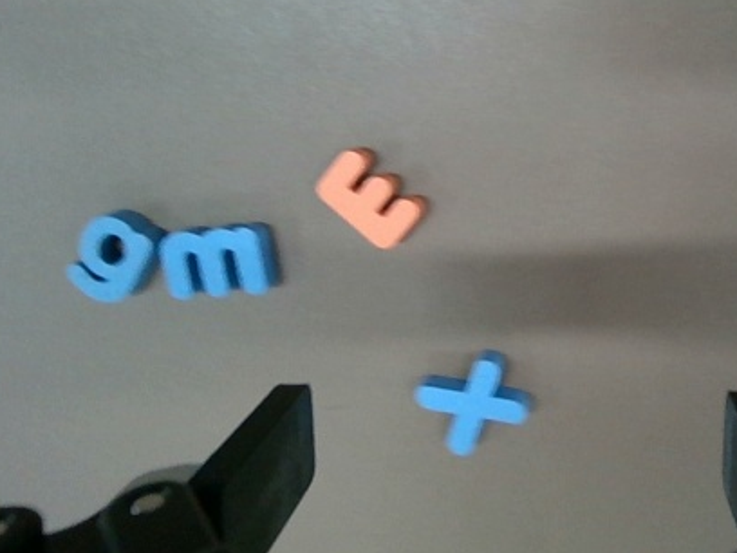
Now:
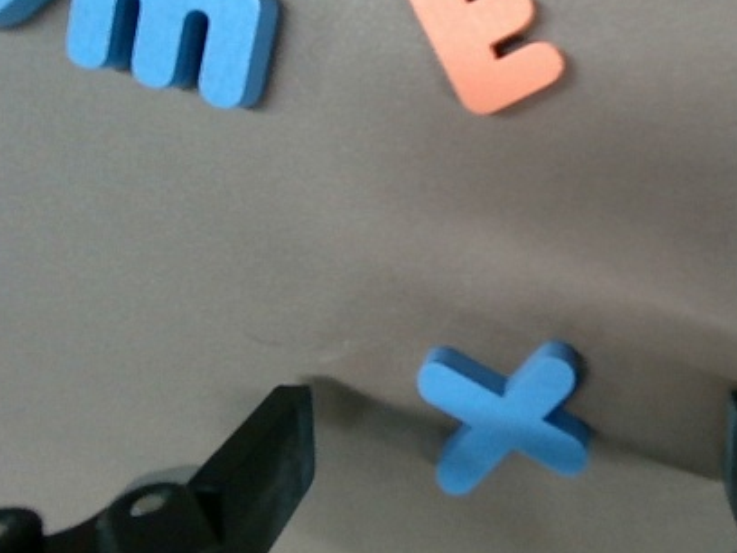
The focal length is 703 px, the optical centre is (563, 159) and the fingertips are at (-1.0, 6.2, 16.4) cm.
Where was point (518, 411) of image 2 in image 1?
[478, 396]
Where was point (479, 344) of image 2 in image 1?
[446, 367]
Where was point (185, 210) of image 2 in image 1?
[262, 352]
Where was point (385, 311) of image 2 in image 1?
[388, 367]
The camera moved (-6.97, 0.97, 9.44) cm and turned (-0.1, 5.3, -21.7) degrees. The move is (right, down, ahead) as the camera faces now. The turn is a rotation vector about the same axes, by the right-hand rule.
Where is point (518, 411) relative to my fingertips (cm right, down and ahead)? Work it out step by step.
Match in image 1: (478, 396)
Lens distortion: small
Corrected for the turn = (478, 396) rotated by (0.1, -5.3, 21.7) degrees = (329, 338)
Disparity in x = 329 - 518 = -189 px
Pixels from centre = 329 - 563 = -234 px
Depth = (focal length * move right - pixels from centre * move ahead) / disparity = (703 * (-6.97) - (-234) * 9.44) / (-189) = (-4899.91 - (-2208.96)) / (-189) = -2690.95 / (-189) = 14.2 cm
Right of the camera = (x - centre x) * depth / focal length = (518 - 563) * 14.2 / 703 = -0.9 cm
Down from the camera = (y - centre y) * depth / focal length = (411 - 159) * 14.2 / 703 = 5.1 cm
Offset = (right, down, depth) - fingertips = (-0.9, 5.1, 14.2) - (-1.0, 6.2, 16.4) = (0.1, -1.1, -2.2) cm
If I closed now, would that point be between the fingertips? maybe
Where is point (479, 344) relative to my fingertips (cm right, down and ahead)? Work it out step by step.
Match in image 1: (446, 367)
Lens distortion: small
Corrected for the turn = (446, 367) rotated by (0.1, -5.3, 21.7) degrees = (309, 299)
Disparity in x = 309 - 479 = -170 px
Pixels from centre = 309 - 563 = -254 px
Depth = (focal length * move right - pixels from centre * move ahead) / disparity = (703 * (-6.97) - (-254) * 9.44) / (-170) = (-4899.91 - (-2397.76)) / (-170) = -2502.15 / (-170) = 14.7 cm
Right of the camera = (x - centre x) * depth / focal length = (479 - 563) * 14.7 / 703 = -1.8 cm
Down from the camera = (y - centre y) * depth / focal length = (344 - 159) * 14.7 / 703 = 3.9 cm
Offset = (right, down, depth) - fingertips = (-1.8, 3.9, 14.7) - (-1.0, 6.2, 16.4) = (-0.8, -2.3, -1.7) cm
If I closed now, would that point be between the fingertips? no
